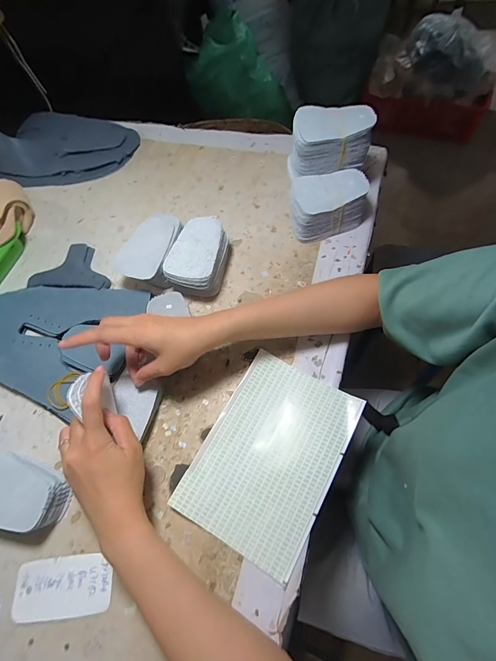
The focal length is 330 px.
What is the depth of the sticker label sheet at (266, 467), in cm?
37.7
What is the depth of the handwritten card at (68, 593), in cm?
34.5
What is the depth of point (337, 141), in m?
0.438
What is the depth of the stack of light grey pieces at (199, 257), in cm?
47.3
